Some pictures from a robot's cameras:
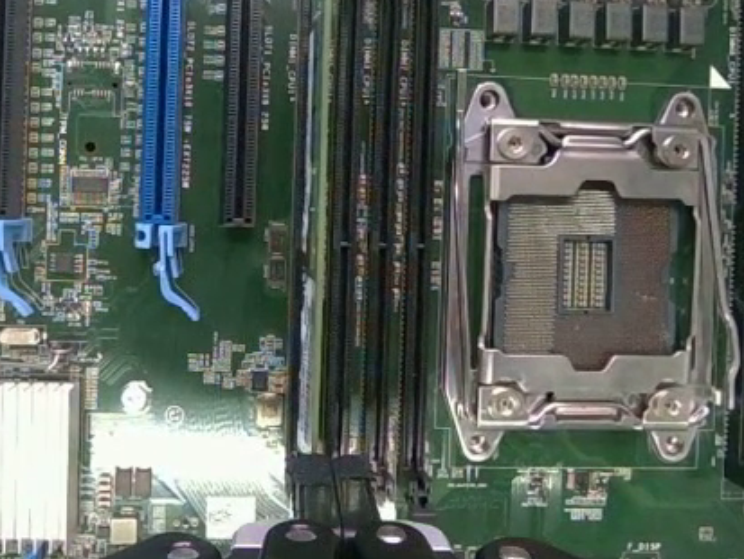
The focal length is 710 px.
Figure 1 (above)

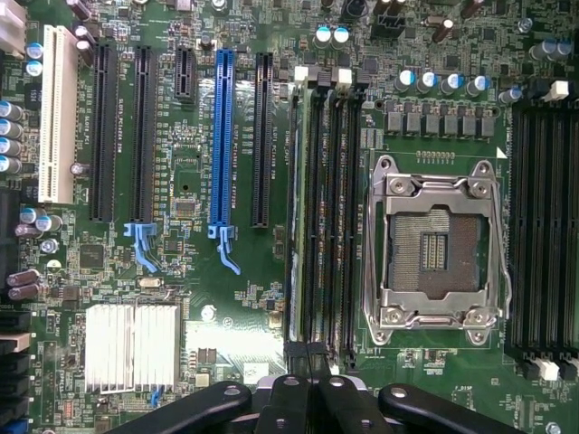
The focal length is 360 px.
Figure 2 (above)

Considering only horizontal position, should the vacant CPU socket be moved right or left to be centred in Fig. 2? left
